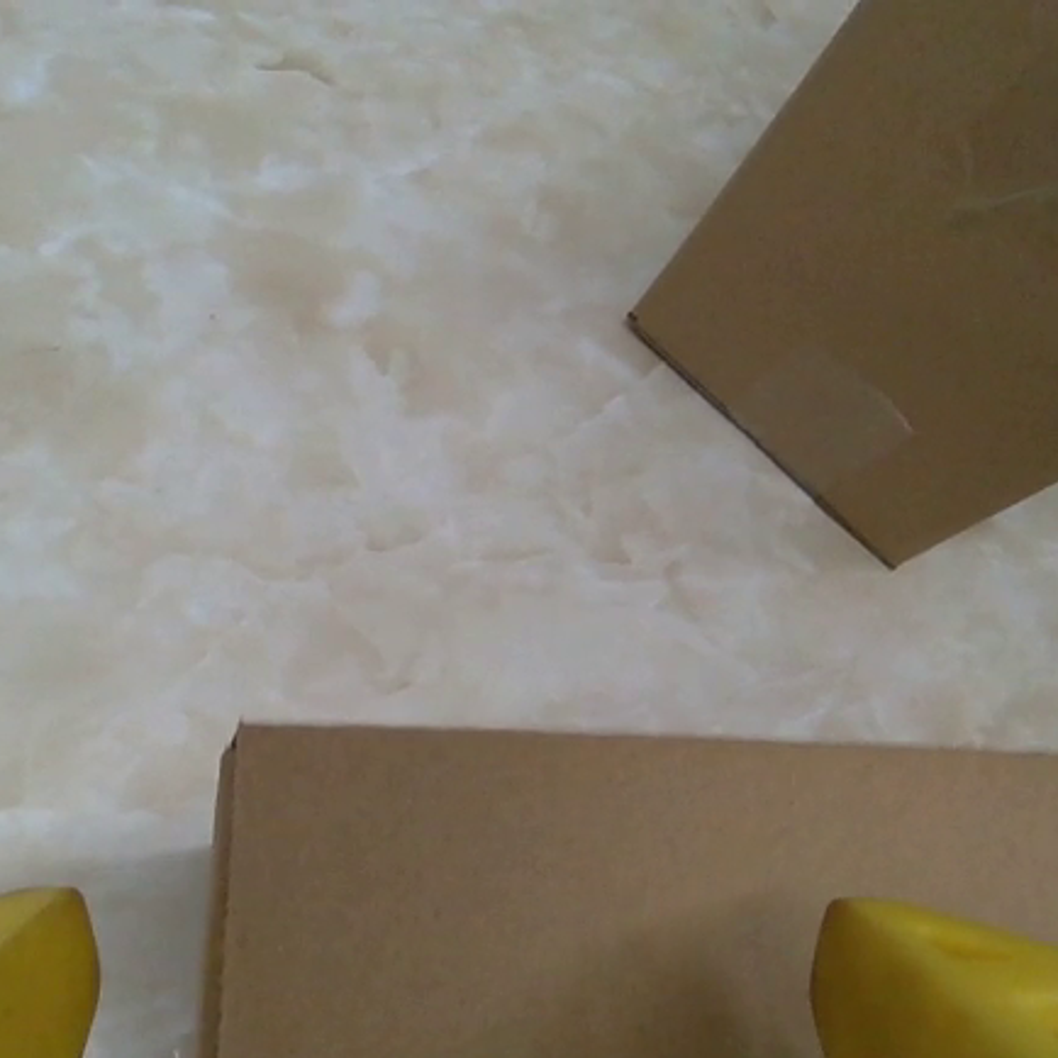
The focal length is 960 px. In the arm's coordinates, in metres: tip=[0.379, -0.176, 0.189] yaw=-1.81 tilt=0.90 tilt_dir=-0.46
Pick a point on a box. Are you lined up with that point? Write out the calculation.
Box: pixel (964, 279)
Spot straight below the gripper: (436, 947)
Gap right in the image: about 0.156 m
Gap up in the image: about 0.174 m
Image right, in the arm's axes = (cos(yaw), sin(yaw)) = (cos(-1.81), sin(-1.81)) = (-0.237, -0.972)
Image up, in the arm's axes = (-sin(yaw), cos(yaw)) = (0.972, -0.237)
Move = gap right * image right + gap up * image up = 0.156 * (-0.237, -0.972) + 0.174 * (0.972, -0.237) = (0.132, -0.193) m
Goal = tip + move = (0.379, -0.176) + (0.132, -0.193) = (0.511, -0.369) m
Length of the move = sqrt(0.132^2 + (-0.193)^2) = 0.234 m
Lined up (within 0.02 m)? 0.234 >= 0.02, so no
